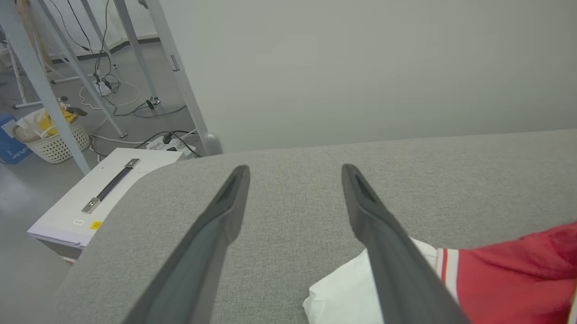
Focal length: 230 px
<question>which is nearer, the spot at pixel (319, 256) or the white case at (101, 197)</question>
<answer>the spot at pixel (319, 256)</answer>
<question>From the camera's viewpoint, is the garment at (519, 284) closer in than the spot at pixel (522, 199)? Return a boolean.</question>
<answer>true</answer>
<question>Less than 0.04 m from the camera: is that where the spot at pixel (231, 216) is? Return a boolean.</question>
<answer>false</answer>
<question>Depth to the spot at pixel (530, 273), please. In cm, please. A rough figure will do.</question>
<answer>about 18 cm</answer>
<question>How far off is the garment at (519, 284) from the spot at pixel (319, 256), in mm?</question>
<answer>about 165 mm</answer>
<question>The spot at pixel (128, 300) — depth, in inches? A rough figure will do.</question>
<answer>about 9 in</answer>
